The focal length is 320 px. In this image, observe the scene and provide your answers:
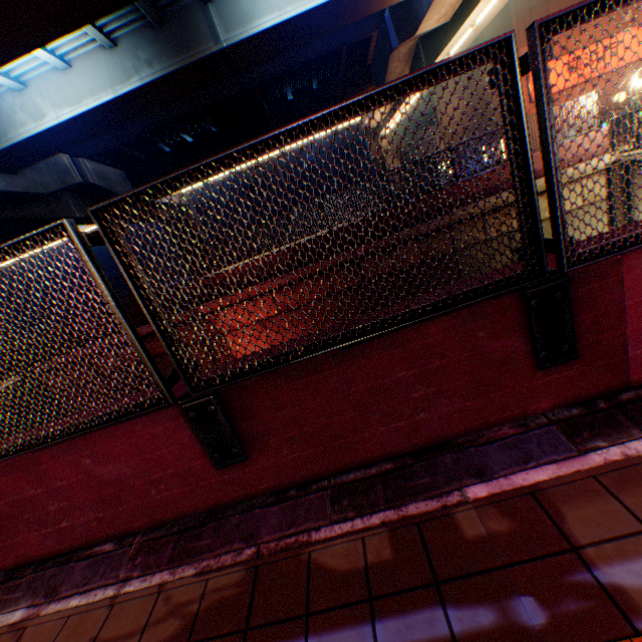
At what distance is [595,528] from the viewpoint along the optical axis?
158 centimetres

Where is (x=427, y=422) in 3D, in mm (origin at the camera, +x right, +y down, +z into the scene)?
(767, 731, 2305)

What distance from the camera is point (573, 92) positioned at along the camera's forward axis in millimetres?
17672

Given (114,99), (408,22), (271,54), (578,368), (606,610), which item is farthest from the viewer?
(408,22)

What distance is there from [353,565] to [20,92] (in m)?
16.8

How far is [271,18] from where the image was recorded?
10.4m

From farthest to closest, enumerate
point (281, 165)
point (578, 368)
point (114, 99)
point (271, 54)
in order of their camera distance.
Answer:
point (281, 165), point (271, 54), point (114, 99), point (578, 368)

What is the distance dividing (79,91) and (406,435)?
15231 millimetres

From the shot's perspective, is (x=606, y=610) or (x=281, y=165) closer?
(x=606, y=610)

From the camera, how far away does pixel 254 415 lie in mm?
2279

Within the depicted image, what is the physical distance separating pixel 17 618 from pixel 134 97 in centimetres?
1445

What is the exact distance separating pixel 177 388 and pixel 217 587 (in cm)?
132

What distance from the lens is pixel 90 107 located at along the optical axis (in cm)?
1121

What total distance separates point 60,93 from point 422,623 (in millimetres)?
16322

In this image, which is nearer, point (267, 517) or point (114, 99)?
point (267, 517)

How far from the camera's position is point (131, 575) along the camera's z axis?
228cm

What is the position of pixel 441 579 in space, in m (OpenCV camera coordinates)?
(0.61, 1.30, 1.61)

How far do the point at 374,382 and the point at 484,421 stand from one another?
34.0 inches

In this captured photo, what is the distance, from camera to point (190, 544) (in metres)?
2.33

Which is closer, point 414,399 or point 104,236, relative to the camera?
point 104,236

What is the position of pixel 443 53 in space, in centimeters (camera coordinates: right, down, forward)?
(554, -1205, 1447)

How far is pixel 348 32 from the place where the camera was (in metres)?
16.8

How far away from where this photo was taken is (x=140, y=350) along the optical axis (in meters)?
1.88
